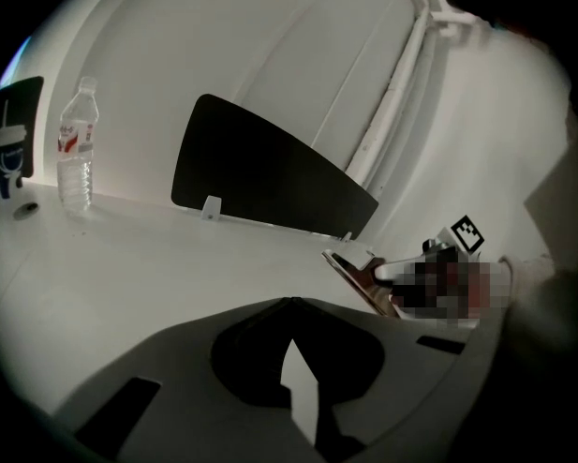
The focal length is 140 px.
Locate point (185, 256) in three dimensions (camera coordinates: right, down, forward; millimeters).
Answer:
(-182, 43, 214)

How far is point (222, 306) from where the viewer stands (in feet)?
0.583

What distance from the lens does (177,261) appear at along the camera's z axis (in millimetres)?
198

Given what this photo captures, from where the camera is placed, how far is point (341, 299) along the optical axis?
12.68 inches

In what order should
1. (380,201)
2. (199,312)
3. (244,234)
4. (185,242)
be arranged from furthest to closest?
1. (380,201)
2. (244,234)
3. (185,242)
4. (199,312)

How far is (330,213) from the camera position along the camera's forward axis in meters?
0.540

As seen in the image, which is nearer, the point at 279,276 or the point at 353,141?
the point at 279,276

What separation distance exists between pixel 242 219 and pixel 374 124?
76.4 cm

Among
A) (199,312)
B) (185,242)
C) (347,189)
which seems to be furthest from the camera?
(347,189)

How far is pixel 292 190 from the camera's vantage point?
40.6cm

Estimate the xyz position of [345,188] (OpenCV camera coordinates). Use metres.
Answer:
(0.210, -0.161, 0.496)

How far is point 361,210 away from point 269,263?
529mm

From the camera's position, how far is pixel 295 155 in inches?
13.47

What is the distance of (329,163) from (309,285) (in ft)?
1.164

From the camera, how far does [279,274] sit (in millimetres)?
300

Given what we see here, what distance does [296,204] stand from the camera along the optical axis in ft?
1.454

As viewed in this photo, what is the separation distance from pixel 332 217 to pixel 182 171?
518mm

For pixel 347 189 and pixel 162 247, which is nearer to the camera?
pixel 162 247

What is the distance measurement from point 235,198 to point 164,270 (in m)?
0.232

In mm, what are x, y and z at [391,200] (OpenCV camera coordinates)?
(626, -196, 746)

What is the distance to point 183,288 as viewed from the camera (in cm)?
16.8

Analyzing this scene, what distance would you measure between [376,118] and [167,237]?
93.8cm

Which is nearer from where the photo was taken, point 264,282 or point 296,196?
point 264,282
